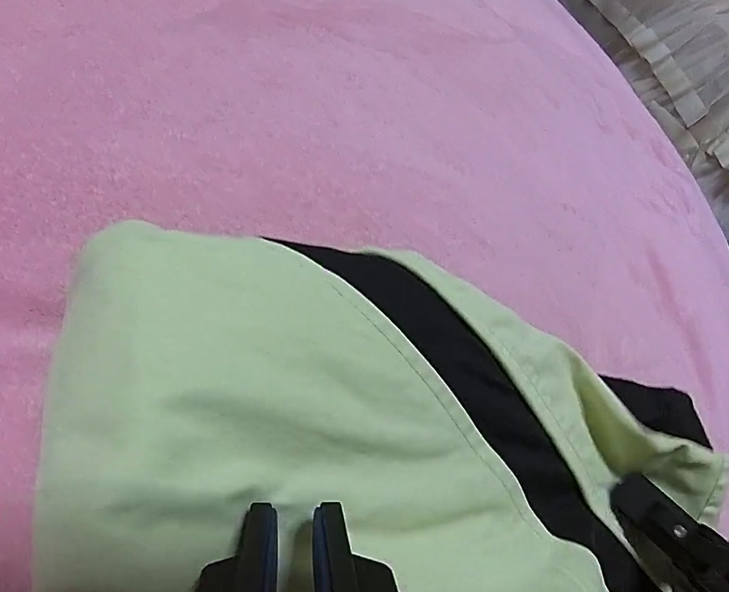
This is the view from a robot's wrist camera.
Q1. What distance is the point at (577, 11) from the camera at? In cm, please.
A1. Approximately 127.3 cm.

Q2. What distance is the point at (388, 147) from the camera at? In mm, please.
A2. Somewhere near 238 mm.

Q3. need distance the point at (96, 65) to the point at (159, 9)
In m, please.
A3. Just about 0.073 m.

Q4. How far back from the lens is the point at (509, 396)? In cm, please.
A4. About 15.9 cm from the camera.

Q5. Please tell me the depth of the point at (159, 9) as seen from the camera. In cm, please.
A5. 24.3 cm.

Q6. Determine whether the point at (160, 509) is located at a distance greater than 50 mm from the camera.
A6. yep

